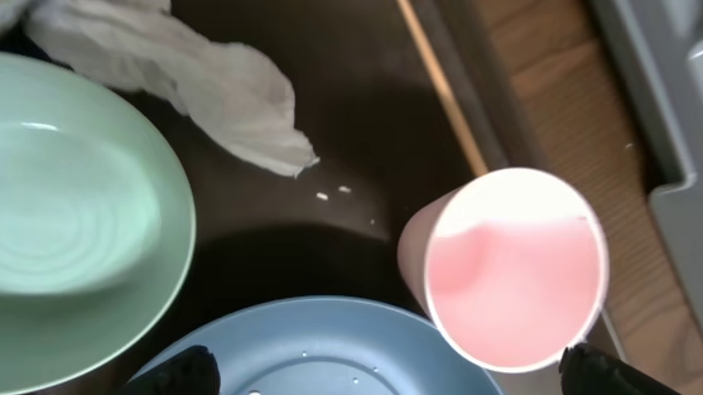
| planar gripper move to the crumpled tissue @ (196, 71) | Left by 92 mm; up by 51 mm |
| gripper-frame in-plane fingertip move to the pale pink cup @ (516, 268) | Right by 65 mm; down by 38 mm |
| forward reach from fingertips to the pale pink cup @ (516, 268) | 104 mm |
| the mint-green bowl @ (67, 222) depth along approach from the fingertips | 96 mm |
